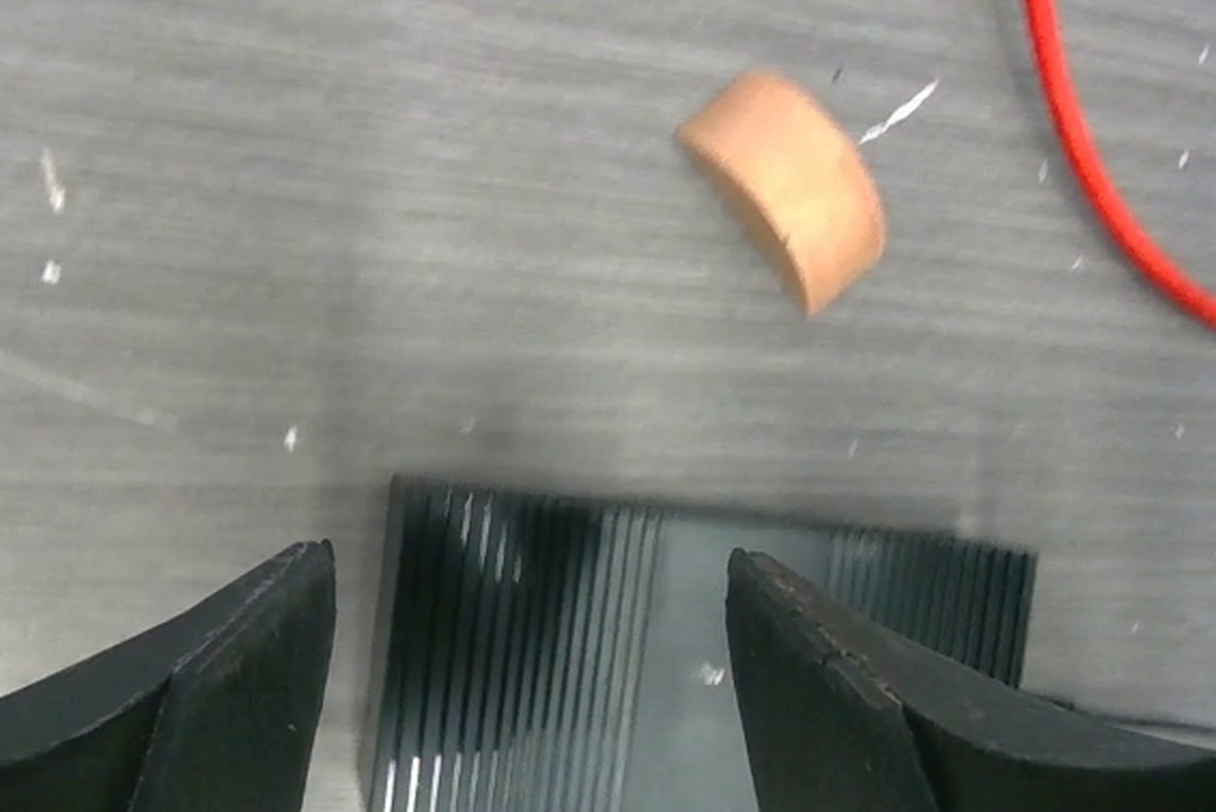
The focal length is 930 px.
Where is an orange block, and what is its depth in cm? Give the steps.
Location: (769, 145)
Opposite edges: (728, 88), (863, 272)
Size in pixels = √((863 − 728)² + (272 − 88)²) = 228 px
Real size ≈ 5.1 cm
Depth = focal length × real size / size in pixels = 930 × 5.1 / 228 = 20.8 cm
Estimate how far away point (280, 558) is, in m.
0.14
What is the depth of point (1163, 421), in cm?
24.0
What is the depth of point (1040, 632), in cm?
23.5
